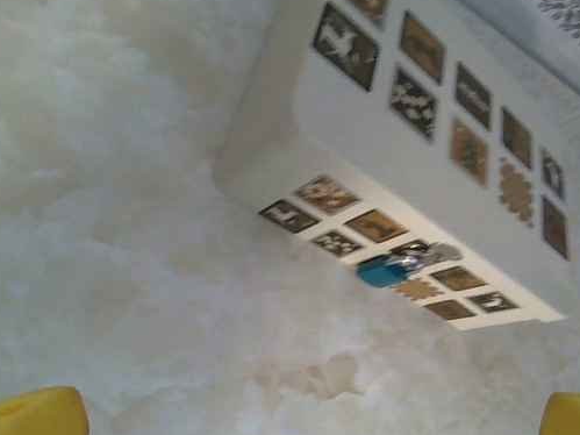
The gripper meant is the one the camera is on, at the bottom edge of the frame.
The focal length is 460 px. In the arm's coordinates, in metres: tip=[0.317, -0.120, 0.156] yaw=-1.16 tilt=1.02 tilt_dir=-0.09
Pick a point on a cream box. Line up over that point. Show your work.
Cream box: pixel (412, 138)
Going straight down, the gripper lands at: (106, 421)
Offset right in the picture ~ 0.109 m
Offset up in the picture ~ 0.145 m
Picture right, in the arm's axes = (cos(yaw), sin(yaw)) = (cos(-1.16), sin(-1.16)) = (0.399, -0.917)
Picture up, in the arm's axes = (-sin(yaw), cos(yaw)) = (0.917, 0.399)
Move = offset right * picture right + offset up * picture up = 0.109 * (0.399, -0.917) + 0.145 * (0.917, 0.399) = (0.176, -0.042) m
Goal = tip + move = (0.317, -0.120) + (0.176, -0.042) = (0.493, -0.162) m
Distance to move = sqrt(0.176**2 + (-0.042)**2) = 0.181 m
Already lined up (within 0.02 m)? 0.181 >= 0.02, so no
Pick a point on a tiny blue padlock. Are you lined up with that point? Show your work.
Tiny blue padlock: pixel (387, 268)
Going straight down, the gripper lands at: (106, 421)
Offset right in the picture ~ 0.142 m
Offset up in the picture ~ 0.093 m
Picture right, in the arm's axes = (cos(yaw), sin(yaw)) = (cos(-1.16), sin(-1.16)) = (0.399, -0.917)
Picture up, in the arm's axes = (-sin(yaw), cos(yaw)) = (0.917, 0.399)
Move = offset right * picture right + offset up * picture up = 0.142 * (0.399, -0.917) + 0.093 * (0.917, 0.399) = (0.142, -0.093) m
Goal = tip + move = (0.317, -0.120) + (0.142, -0.093) = (0.459, -0.213) m
Distance to move = sqrt(0.142**2 + (-0.093)**2) = 0.170 m
Lined up (within 0.02 m)? 0.170 >= 0.02, so no
